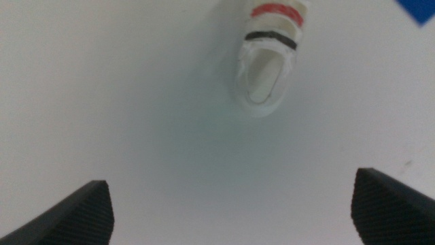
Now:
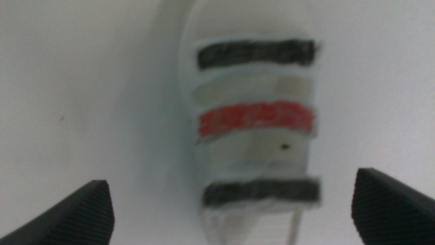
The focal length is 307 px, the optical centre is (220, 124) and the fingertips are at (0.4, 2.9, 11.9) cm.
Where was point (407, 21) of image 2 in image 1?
out of view
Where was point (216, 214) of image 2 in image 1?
[248, 46]
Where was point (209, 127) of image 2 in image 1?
[256, 12]
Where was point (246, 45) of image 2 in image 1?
out of view
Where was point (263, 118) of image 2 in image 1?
[280, 10]
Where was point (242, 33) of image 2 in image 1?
out of view
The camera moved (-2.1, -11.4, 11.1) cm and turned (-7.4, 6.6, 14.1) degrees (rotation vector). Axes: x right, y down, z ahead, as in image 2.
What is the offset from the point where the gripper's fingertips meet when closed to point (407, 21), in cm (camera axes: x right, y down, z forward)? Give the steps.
In image 1: out of view, so can't triangulate
Estimated depth ≈ 13.7 cm
Right of the camera = (x - centre x) · depth / focal length = (407 - 220) · 13.7 / 307 = 8.3 cm
Down from the camera = (y - centre y) · depth / focal length = (21 - 124) · 13.7 / 307 = -4.6 cm
From the fingertips = (right, down, depth) - fingertips = (8.3, -4.6, 13.7) - (0.4, 2.9, 11.9) = (7.9, -7.5, 1.8) cm
If I closed now, would that point be between the fingertips? no
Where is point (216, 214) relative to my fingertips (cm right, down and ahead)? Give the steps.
In image 1: (248, 46)
Lens distortion: small
Corrected for the turn = (248, 46) rotated by (7.4, -6.6, -14.1) degrees = (188, 2)
Disparity in y = 2 - 214 = -212 px
Pixels from centre = 2 - 124 = -122 px
Depth = (focal length · move down - pixels from centre · move ahead) / disparity = (307 · (-11.4) - (-122) · 11.1) / (-212) = (-3499.8 - (-1354.2)) / (-212) = -2145.6 / (-212) = 10.1 cm
Right of the camera = (x - centre x) · depth / focal length = (216 - 220) · 10.1 / 307 = -0.1 cm
Down from the camera = (y - centre y) · depth / focal length = (214 - 124) · 10.1 / 307 = 3.0 cm
From the fingertips = (right, down, depth) - fingertips = (-0.1, 3.0, 10.1) - (0.4, 2.9, 11.9) = (-0.5, 0.1, -1.8) cm
If I closed now, would that point be between the fingertips? yes
